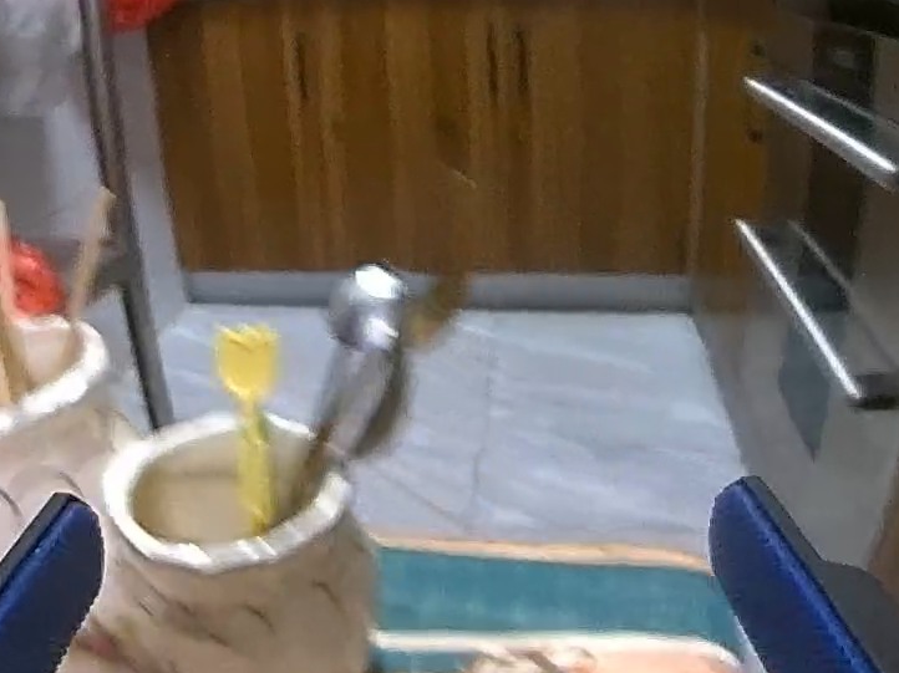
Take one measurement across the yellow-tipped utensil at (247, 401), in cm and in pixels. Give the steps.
Real size ≈ 7.1 cm
Endpoints: (247, 326), (247, 523)
Apparent size = 523 − 326 = 197 px
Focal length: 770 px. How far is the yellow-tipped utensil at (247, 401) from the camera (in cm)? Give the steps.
Depth = focal length × real size ÷ apparent size = 770 × 7.1 ÷ 197 = 27.8 cm
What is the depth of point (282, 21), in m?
1.551
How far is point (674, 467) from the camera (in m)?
1.177
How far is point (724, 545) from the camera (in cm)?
10.2
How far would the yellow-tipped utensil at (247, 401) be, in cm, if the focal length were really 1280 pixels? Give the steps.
Depth = focal length × real size ÷ apparent size = 1280 × 7.1 ÷ 197 = 46.1 cm
